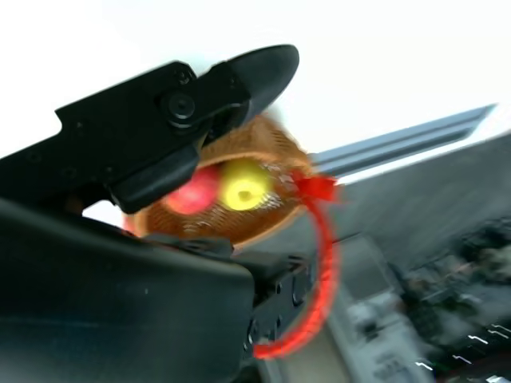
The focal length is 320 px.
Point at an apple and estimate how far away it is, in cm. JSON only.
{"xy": [191, 191], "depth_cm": 33.1}
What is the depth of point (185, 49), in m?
0.256
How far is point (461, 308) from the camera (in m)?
3.120
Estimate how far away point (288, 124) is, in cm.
37.7
